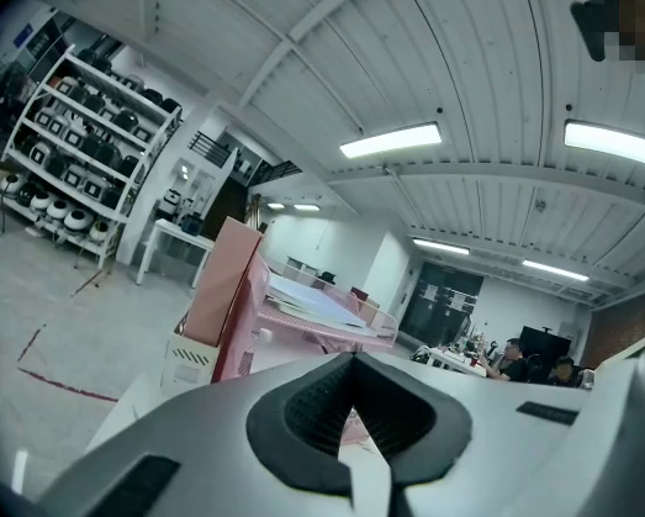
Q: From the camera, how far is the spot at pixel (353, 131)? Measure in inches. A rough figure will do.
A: Close to 85 in.
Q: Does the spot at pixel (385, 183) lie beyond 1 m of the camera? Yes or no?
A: Yes.
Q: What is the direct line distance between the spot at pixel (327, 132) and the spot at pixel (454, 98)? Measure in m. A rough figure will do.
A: About 1.76 m.
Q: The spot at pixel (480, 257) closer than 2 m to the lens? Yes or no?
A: No.
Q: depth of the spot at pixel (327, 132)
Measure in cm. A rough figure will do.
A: The depth is 242 cm.
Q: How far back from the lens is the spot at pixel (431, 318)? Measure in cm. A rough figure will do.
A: It's about 393 cm away.
